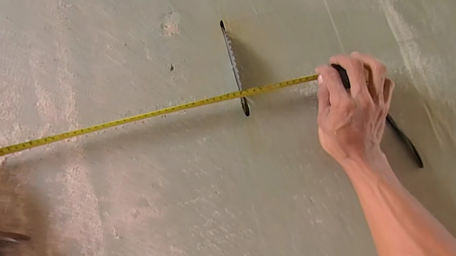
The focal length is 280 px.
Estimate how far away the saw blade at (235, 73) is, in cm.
42.1
